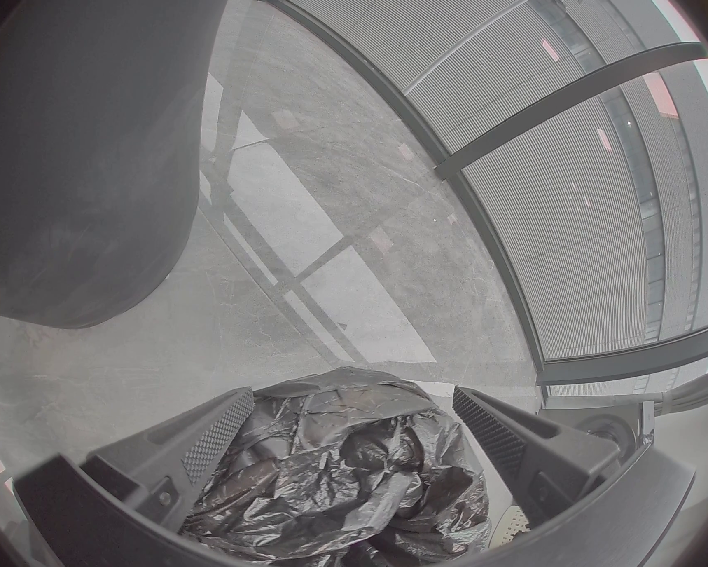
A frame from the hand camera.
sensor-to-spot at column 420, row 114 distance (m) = 0.799
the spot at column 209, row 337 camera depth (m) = 0.258
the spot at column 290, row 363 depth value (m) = 0.316
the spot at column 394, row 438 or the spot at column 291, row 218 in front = spot at column 394, row 438
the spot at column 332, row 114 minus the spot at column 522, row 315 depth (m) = -0.476
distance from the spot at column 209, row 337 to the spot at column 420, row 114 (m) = 1.132
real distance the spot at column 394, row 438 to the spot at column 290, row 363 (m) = 0.262
